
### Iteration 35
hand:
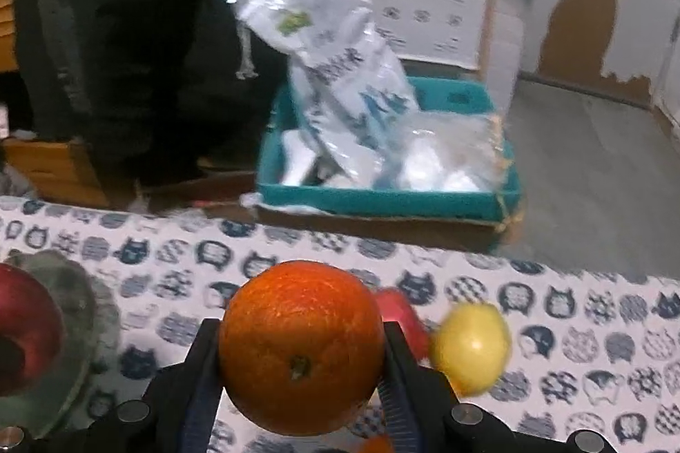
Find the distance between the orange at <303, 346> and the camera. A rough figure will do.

About 9 cm


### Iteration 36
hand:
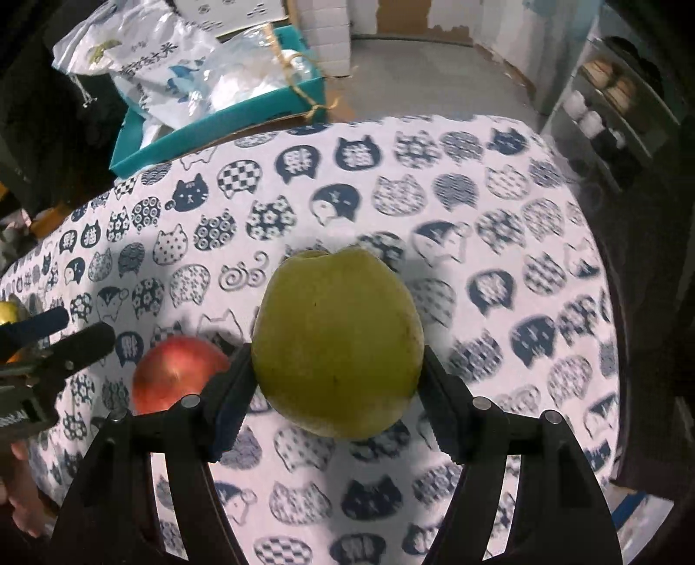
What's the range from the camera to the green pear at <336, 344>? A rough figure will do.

About 8 cm

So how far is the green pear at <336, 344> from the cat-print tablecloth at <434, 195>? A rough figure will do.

About 17 cm

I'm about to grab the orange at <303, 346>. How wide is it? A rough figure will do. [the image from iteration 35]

About 4 cm

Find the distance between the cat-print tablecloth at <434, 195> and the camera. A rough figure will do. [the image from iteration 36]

About 20 cm

